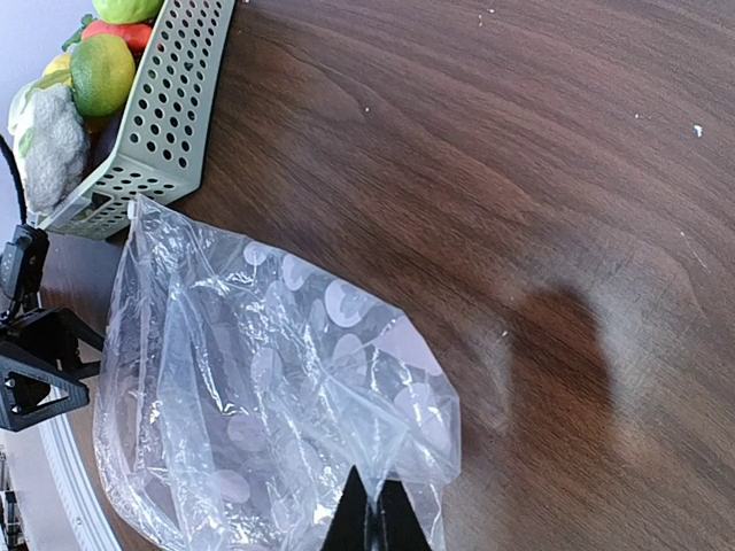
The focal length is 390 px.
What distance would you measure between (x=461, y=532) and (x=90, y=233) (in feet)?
1.348

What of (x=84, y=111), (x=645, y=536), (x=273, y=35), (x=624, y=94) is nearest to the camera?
(x=645, y=536)

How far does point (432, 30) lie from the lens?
8.19 inches

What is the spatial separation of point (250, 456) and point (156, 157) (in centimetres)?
20.7

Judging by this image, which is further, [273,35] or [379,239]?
[273,35]

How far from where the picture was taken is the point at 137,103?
22.2 cm

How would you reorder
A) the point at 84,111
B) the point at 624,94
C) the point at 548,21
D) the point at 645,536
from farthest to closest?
the point at 84,111
the point at 548,21
the point at 624,94
the point at 645,536

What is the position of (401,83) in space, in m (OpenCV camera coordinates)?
(0.017, -0.112, 0.210)

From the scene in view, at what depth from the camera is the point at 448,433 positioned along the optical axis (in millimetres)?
159

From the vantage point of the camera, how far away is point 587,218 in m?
0.151

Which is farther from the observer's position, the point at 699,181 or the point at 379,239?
the point at 379,239

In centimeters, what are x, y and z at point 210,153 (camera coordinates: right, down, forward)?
(-13.0, -9.6, 28.5)

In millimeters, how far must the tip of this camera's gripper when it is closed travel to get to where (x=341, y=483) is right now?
95

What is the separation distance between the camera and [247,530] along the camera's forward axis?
0.179 meters

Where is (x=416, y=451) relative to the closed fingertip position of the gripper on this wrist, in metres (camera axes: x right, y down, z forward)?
(0.017, 0.023, 0.064)

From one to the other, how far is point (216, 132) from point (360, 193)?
0.529 ft

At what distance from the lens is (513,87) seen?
17.7 centimetres

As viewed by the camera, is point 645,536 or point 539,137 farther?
point 539,137

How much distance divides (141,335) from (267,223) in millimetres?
140

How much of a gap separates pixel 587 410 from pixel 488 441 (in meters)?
0.045

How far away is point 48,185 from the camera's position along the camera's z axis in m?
0.220

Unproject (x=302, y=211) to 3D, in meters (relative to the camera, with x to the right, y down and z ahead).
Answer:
(-0.041, -0.036, 0.225)

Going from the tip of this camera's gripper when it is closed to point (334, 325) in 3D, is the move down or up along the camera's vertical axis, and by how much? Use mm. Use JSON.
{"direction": "up", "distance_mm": 28}

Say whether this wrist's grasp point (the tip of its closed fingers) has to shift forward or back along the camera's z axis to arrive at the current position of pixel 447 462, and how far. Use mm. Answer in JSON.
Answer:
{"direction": "forward", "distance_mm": 64}

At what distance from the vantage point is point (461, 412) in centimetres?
16.1

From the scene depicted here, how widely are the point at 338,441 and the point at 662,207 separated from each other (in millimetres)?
184

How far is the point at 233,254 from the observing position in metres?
0.239
